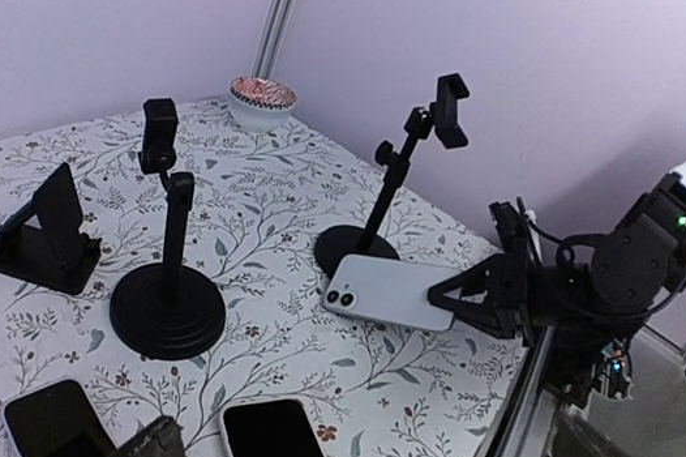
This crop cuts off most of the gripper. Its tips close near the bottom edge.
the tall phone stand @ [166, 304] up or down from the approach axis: down
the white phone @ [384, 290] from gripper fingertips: 360 millimetres
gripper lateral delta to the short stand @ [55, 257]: 282 millimetres to the left
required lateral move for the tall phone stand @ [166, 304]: left
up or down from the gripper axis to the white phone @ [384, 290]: down
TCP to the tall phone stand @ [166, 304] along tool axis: 240 millimetres
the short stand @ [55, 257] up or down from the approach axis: down
